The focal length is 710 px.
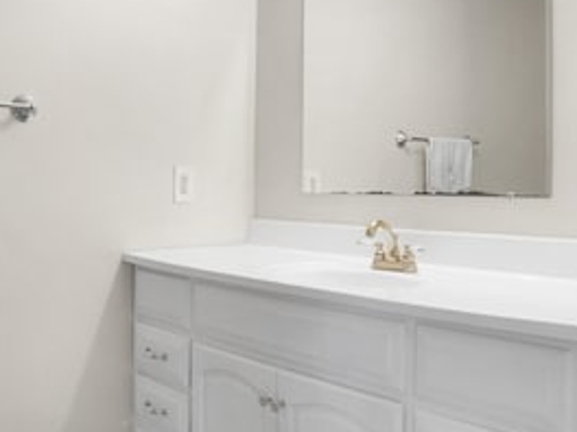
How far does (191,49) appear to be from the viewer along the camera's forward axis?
2.37 m

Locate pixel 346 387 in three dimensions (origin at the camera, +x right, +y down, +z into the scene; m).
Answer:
(0.12, 0.36, 1.53)

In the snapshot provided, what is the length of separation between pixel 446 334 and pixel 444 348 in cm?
3

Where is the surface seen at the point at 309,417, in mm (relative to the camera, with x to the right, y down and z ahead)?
(44, 450, 1616)

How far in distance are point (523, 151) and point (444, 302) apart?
0.63 m

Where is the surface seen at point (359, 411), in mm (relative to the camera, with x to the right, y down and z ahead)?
(144, 402, 1494)

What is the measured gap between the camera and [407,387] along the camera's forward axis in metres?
1.40

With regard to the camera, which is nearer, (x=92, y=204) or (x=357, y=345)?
(x=357, y=345)

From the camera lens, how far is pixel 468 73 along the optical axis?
1.93 meters

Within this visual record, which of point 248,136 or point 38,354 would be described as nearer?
point 38,354

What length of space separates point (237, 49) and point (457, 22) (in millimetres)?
857

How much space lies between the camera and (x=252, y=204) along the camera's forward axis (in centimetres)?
258

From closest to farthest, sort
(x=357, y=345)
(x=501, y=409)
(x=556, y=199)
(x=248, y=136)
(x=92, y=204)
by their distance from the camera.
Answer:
(x=501, y=409), (x=357, y=345), (x=556, y=199), (x=92, y=204), (x=248, y=136)

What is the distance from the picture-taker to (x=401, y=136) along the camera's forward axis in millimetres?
2119

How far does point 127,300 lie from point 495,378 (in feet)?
4.31

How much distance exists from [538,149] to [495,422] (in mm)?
792

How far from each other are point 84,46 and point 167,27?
0.31m

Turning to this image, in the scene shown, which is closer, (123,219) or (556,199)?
(556,199)

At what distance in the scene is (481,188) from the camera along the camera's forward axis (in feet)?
6.31

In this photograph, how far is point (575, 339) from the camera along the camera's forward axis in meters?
1.14

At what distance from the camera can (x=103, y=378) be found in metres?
2.21

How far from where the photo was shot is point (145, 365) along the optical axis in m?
2.19

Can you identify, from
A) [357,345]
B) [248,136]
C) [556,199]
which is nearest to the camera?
[357,345]
